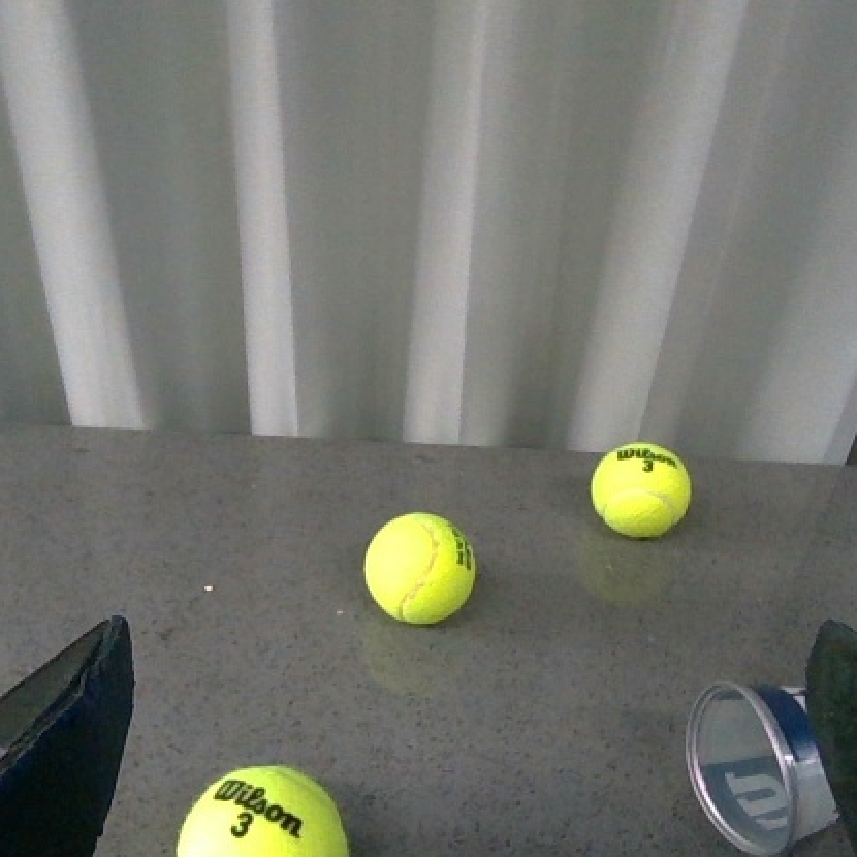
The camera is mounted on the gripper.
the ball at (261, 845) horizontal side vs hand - Left.
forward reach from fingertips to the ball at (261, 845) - 12.1 cm.
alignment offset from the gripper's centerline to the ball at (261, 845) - Left: 5.6 cm / down: 20.3 cm.
